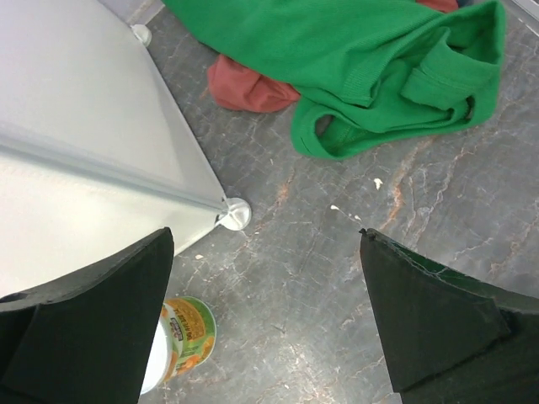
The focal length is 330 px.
gripper lateral delta to the green cloth near [399, 69] ... 0.12 m right
hand lateral shift for the red cloth near [238, 88] ... 0.03 m left
tool tip to the red cloth near [238, 88] along axis ... 0.23 m
